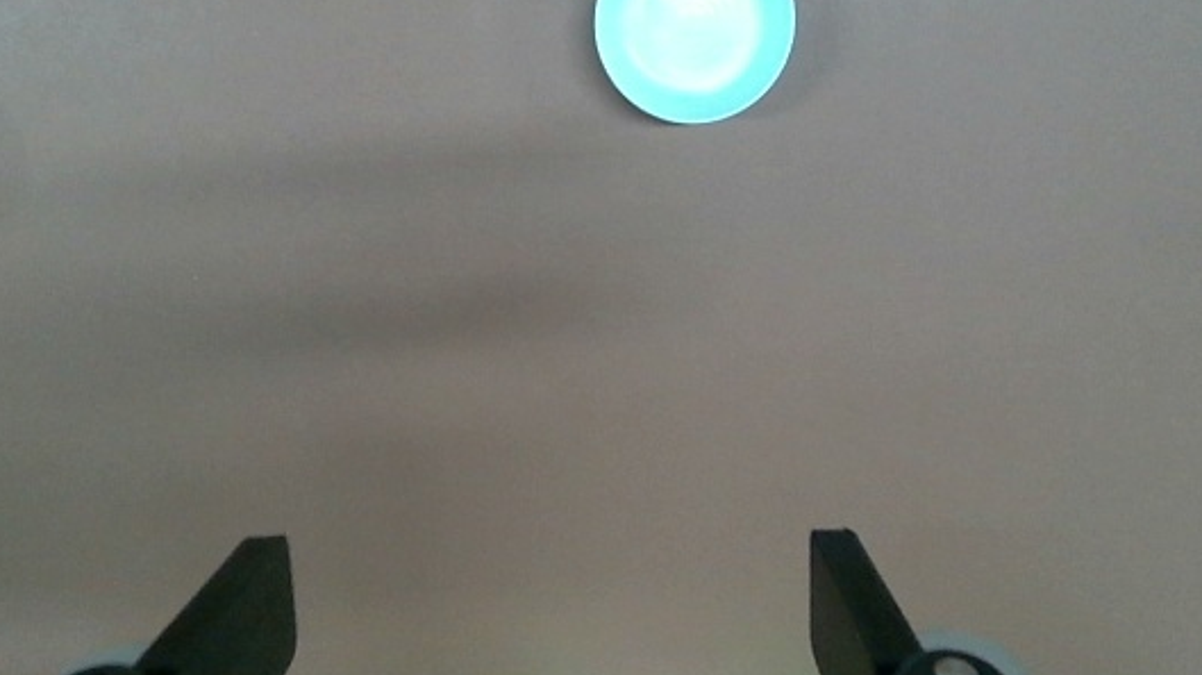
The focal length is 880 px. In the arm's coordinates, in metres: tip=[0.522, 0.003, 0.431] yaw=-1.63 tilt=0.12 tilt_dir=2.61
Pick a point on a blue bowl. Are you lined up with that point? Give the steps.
Blue bowl: pixel (696, 21)
Spot straight below the gripper: (622, 170)
Error right in the image ~ 0.048 m
Error up in the image ~ 0.097 m
Image right, in the arm's axes = (cos(yaw), sin(yaw)) = (cos(-1.63), sin(-1.63)) = (-0.059, -0.998)
Image up, in the arm's axes = (-sin(yaw), cos(yaw)) = (0.998, -0.059)
Move = error right * image right + error up * image up = 0.048 * (-0.059, -0.998) + 0.097 * (0.998, -0.059) = (0.094, -0.054) m
Goal = tip + move = (0.522, 0.003) + (0.094, -0.054) = (0.616, -0.051) m
Length of the move = sqrt(0.094**2 + (-0.054)**2) = 0.108 m
Lined up (within 0.02 m)? 0.108 >= 0.02, so no
